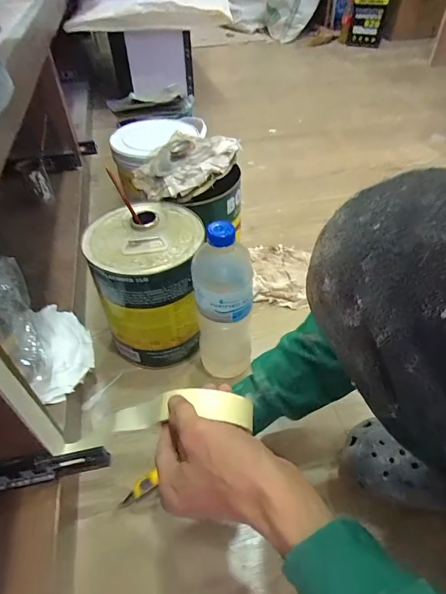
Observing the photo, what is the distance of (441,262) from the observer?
167 millimetres

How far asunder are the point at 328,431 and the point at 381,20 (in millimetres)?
2392

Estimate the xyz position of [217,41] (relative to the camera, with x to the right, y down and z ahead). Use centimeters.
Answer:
(-3.4, -156.1, 230.9)

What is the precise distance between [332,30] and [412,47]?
55.1 cm

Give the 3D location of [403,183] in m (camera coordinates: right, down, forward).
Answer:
(0.093, -0.059, 0.196)

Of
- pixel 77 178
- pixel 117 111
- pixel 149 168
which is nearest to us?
pixel 149 168

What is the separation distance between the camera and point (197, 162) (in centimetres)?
57.8

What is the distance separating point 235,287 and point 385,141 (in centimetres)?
151.5

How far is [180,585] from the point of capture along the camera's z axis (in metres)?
0.413

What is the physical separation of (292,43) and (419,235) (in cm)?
265.6

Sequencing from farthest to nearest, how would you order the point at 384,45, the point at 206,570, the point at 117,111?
the point at 384,45
the point at 117,111
the point at 206,570

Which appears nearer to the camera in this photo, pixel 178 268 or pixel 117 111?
pixel 178 268

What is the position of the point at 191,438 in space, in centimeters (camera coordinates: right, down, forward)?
(-2.2, 10.0, 26.6)

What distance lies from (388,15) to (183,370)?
7.820 ft

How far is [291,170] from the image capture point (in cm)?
117.3

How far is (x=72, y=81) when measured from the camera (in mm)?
1426

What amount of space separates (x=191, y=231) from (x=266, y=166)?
681 millimetres

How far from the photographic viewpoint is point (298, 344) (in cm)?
41.1

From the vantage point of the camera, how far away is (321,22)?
2.349m

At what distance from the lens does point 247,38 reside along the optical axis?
231.2 cm

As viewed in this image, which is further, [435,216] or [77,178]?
[77,178]

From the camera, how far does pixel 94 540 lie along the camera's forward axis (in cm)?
44.0

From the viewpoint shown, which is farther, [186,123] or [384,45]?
[384,45]
